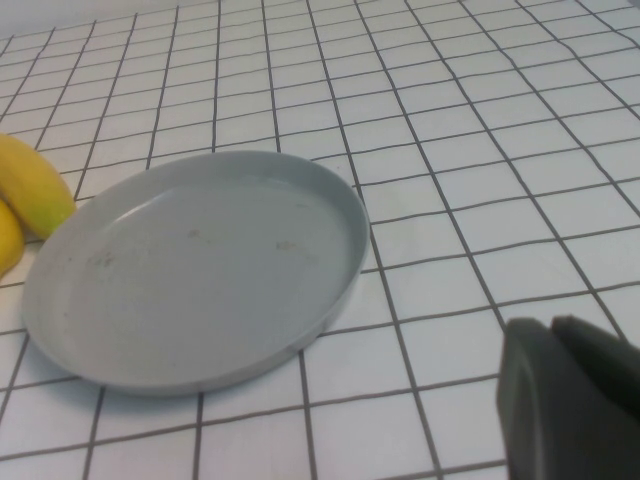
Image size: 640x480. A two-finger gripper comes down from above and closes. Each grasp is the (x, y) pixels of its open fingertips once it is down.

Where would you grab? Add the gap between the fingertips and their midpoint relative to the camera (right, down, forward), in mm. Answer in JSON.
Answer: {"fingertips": [[299, 275], [404, 300]], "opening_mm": 60, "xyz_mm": [17, 18, 317]}

